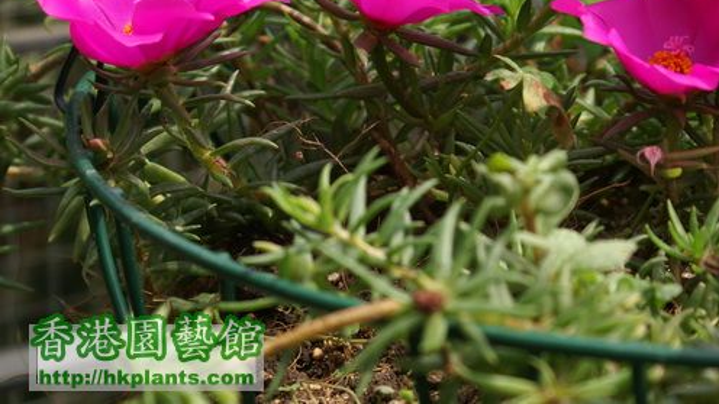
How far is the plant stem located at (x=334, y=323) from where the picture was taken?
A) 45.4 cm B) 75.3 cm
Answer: A
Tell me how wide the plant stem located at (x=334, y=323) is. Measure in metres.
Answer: 0.003 m.
